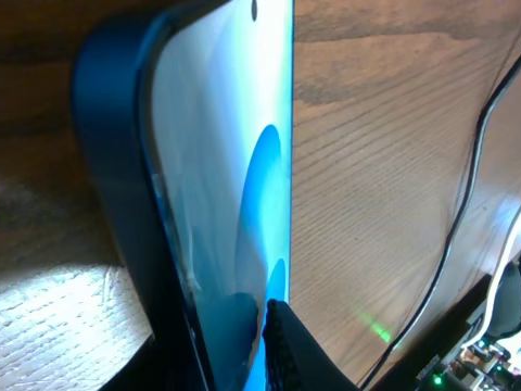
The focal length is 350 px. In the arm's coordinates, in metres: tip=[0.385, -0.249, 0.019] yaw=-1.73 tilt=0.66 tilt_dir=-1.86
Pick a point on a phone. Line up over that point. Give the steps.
Phone: at (201, 54)
Where the gripper would land: (179, 267)
Offset right in the picture ≈ -0.001 m
Offset up in the picture ≈ 0.066 m
Picture right, in the arm's axes = (cos(yaw), sin(yaw)) = (cos(-1.73), sin(-1.73)) = (-0.159, -0.987)
Picture up, in the arm's axes = (-sin(yaw), cos(yaw)) = (0.987, -0.159)
Move = offset right × picture right + offset up × picture up = -0.001 × (-0.159, -0.987) + 0.066 × (0.987, -0.159) = (0.065, -0.010) m
Goal = tip + move = (0.385, -0.249) + (0.065, -0.010) = (0.450, -0.259) m
Distance to move = √(0.065² + (-0.010)²) = 0.066 m
Already lined up (within 0.02 m)? 0.066 ≥ 0.02, so no
